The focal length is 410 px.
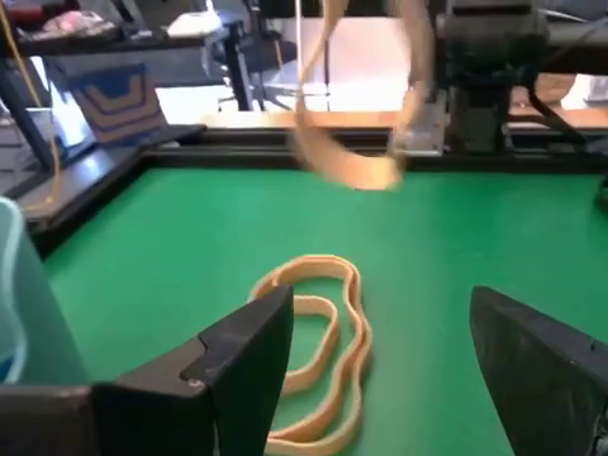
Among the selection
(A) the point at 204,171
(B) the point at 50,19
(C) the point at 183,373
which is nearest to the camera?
(C) the point at 183,373

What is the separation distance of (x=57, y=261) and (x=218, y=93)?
2.784 metres

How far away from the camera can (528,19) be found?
29.4cm

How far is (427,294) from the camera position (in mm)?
264

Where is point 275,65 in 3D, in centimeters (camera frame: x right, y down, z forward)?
(-14.7, -87.6, 224.0)

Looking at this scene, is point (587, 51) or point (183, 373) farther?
point (587, 51)

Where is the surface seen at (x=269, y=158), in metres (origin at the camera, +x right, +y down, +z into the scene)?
(-0.035, -0.073, 0.439)

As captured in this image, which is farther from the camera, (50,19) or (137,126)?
(137,126)

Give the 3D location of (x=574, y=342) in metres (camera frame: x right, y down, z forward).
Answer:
(0.047, 0.020, 0.066)

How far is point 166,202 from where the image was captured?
413 mm

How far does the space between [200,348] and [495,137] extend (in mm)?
368

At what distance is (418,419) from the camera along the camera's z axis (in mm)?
198

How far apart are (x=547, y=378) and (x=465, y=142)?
0.346m

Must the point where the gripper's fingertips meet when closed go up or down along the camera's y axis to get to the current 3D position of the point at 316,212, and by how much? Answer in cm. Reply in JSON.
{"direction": "up", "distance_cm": 3.4}

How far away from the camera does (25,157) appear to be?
2664 mm

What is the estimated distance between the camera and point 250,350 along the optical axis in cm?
7.0

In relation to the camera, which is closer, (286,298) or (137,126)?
(286,298)

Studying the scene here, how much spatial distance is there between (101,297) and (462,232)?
27.3 cm

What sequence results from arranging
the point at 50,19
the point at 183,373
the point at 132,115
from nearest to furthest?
the point at 183,373
the point at 50,19
the point at 132,115

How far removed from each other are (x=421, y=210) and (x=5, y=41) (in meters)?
2.045

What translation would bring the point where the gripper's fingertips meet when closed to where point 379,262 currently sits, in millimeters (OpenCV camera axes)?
(34, 5, 189)

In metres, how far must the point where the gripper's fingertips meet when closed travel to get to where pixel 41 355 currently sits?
0.145

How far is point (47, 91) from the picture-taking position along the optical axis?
279.7 centimetres

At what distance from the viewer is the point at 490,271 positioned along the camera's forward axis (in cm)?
27.2

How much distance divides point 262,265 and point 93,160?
8.664 ft

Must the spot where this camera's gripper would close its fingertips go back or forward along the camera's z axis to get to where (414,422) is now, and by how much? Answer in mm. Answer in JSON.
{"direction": "forward", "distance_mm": 90}

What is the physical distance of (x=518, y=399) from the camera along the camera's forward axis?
3.10 inches
